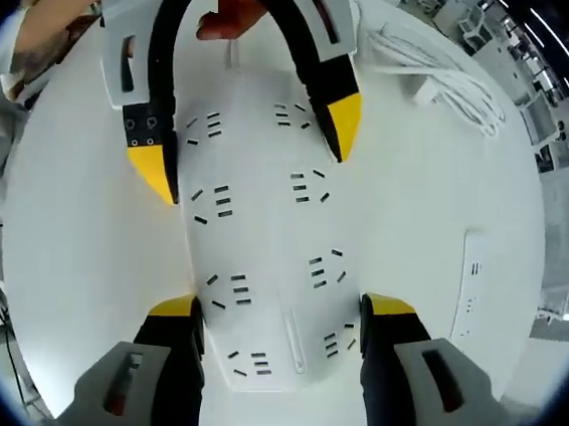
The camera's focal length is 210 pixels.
The 3D distance between the surface at (206, 246) and the surface at (241, 120) comes to 7.1 cm.
The depth of the surface at (188, 114) is 11.0 cm.
Checking the surface at (234, 242) against the surface at (149, 195), the farther from the camera turns out to be the surface at (149, 195).
Measured point to point, the surface at (188, 114) and the surface at (234, 242) are 8.3 cm apart.
The surface at (277, 344) appears at a camera distance of 9.6 cm.
The camera sees the surface at (206, 246) at a depth of 10.3 cm.
